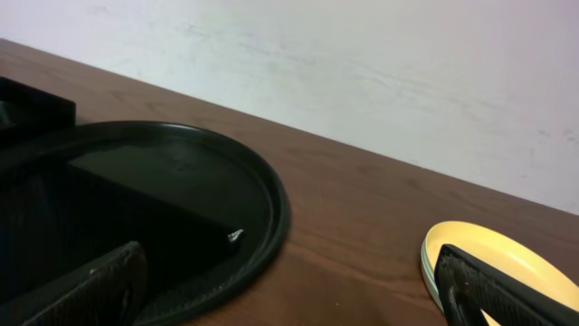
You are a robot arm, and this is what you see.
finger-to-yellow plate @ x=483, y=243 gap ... 16 in
